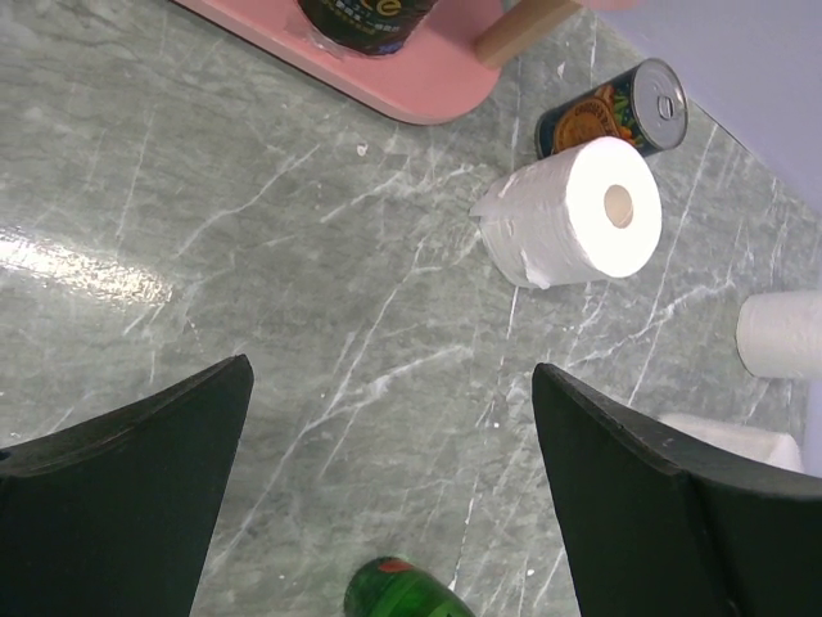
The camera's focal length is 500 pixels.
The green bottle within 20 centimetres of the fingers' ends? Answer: nope
